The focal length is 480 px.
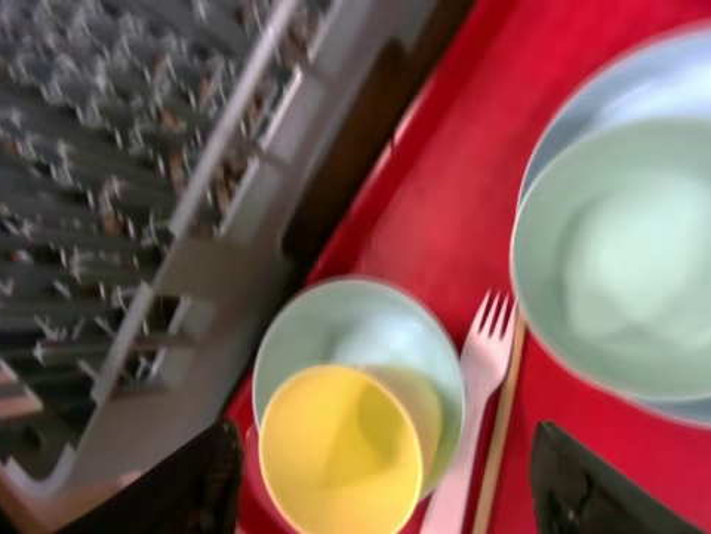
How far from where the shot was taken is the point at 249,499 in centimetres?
31.6

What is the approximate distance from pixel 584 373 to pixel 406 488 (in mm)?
92

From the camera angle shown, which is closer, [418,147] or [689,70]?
[689,70]

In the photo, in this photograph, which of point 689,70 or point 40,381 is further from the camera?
point 40,381

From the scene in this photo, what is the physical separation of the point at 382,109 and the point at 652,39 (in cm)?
15.2

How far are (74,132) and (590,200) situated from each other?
386 mm

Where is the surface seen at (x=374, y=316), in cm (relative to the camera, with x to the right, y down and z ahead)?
(1.1, 2.8, 27.5)

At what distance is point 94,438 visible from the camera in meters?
0.256

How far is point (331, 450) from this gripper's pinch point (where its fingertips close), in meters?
0.143

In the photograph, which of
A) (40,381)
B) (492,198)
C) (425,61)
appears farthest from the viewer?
(40,381)

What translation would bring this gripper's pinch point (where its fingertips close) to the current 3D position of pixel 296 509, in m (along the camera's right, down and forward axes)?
(-0.031, 0.070, 0.115)

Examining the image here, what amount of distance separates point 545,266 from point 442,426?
3.82 inches

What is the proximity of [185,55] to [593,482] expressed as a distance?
1.228ft

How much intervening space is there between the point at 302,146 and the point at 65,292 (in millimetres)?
239

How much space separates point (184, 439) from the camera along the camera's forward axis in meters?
0.317

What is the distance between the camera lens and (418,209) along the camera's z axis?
0.944ft

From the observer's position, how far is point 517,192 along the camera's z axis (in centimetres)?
26.5

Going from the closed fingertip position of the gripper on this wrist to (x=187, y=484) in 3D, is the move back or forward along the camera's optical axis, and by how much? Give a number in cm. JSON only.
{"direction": "back", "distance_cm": 2.3}

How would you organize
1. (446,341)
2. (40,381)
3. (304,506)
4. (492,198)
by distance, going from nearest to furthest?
(304,506) → (446,341) → (492,198) → (40,381)

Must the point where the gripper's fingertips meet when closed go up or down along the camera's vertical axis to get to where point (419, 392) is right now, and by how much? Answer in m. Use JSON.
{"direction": "down", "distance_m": 0.027}

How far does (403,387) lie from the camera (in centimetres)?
21.8

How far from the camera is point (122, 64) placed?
0.379 metres

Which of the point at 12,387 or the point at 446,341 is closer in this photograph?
the point at 446,341

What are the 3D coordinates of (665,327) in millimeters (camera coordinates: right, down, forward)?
(154, 30, 227)

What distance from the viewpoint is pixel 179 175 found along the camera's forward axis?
36.0cm

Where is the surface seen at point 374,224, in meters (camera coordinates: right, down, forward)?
(0.012, -0.026, 0.297)

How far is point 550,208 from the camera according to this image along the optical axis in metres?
0.238
